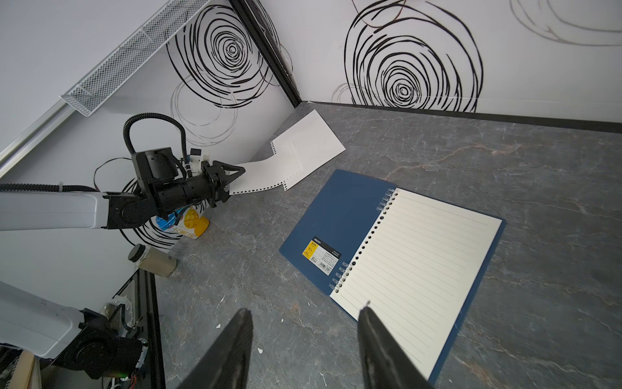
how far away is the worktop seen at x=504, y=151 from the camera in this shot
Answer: roughly 12.8 inches
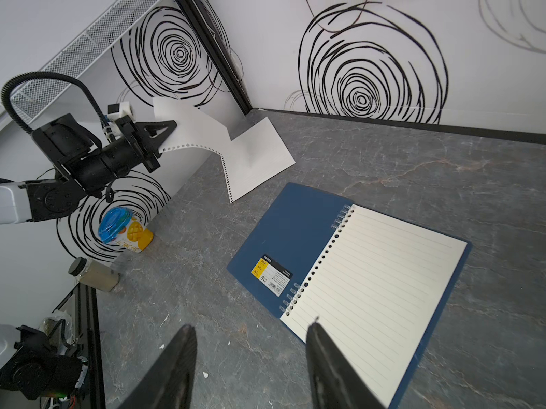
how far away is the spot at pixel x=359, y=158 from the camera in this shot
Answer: roughly 17.5 inches
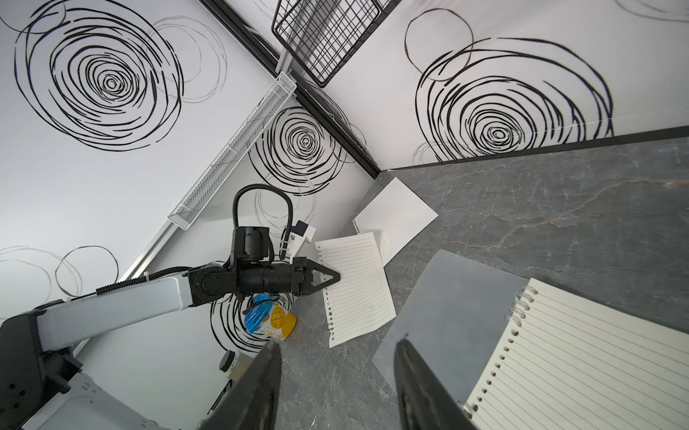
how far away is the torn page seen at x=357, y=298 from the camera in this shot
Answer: roughly 19.8 inches
